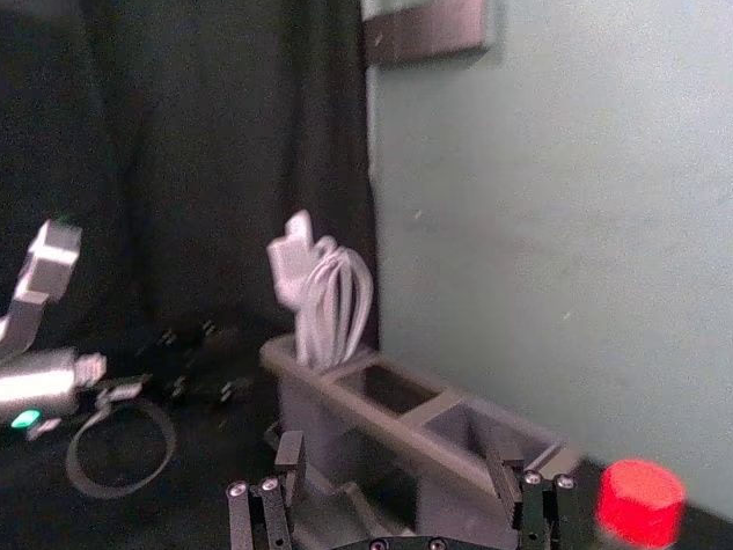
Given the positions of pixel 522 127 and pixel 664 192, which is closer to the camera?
pixel 664 192

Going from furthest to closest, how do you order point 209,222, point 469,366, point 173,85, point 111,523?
point 469,366
point 209,222
point 173,85
point 111,523

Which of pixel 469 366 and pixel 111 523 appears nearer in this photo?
pixel 111 523

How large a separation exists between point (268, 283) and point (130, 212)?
285 millimetres

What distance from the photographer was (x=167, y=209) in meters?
0.801

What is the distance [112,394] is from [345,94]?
27.24 inches

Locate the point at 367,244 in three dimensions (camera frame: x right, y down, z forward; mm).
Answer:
(3, -67, 1013)

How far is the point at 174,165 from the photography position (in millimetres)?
787

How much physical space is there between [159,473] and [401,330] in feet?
2.176

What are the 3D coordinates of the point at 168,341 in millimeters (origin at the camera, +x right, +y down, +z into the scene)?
(-200, 67, 458)

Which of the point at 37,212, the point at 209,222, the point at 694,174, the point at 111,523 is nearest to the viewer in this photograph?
the point at 111,523

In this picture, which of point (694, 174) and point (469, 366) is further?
point (469, 366)

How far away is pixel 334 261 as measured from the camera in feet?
1.086

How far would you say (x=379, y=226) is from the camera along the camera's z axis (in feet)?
3.327

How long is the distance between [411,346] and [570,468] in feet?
2.669

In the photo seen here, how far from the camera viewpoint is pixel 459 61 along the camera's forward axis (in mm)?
784

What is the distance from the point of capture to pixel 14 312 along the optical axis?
324 mm

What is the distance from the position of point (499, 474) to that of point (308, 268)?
0.232 meters

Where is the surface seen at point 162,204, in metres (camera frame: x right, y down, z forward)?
(-0.356, -0.124, 0.794)

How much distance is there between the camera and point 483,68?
0.757m

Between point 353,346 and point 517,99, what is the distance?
57.4 cm

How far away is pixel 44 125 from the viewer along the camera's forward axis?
2.148 feet

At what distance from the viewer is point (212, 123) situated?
794 millimetres
